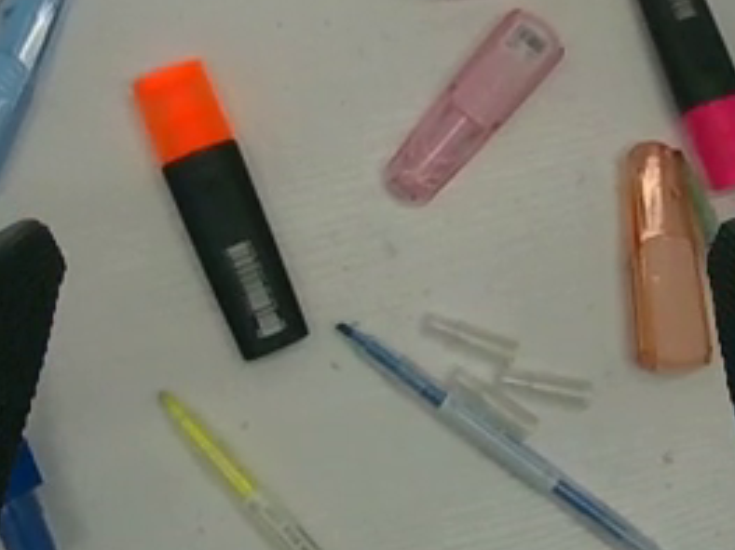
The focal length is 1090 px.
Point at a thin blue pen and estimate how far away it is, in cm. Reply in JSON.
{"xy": [459, 411], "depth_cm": 37.6}
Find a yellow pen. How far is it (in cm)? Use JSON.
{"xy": [280, 529], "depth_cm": 35.3}
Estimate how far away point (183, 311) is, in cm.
37.3
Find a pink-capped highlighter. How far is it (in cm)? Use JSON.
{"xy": [521, 48], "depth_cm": 40.6}
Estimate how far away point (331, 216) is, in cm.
39.1
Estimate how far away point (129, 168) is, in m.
0.383
